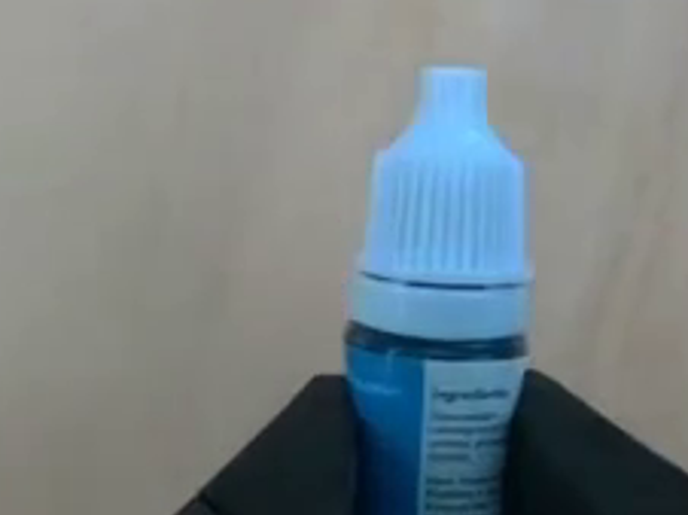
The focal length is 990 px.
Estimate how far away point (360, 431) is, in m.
0.092
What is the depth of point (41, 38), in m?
0.134
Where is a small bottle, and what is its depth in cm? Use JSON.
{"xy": [436, 345], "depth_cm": 9.0}
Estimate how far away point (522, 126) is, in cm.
13.5
